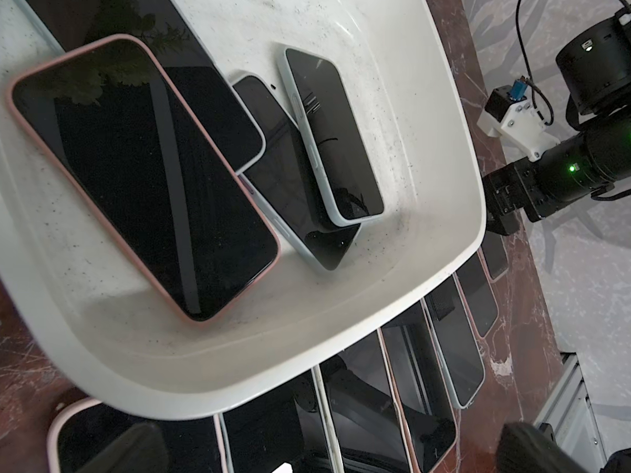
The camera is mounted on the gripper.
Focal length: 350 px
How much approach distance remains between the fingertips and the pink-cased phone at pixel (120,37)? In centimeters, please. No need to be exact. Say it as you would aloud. Sixteen centimetres
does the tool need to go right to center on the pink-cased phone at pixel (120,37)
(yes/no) No
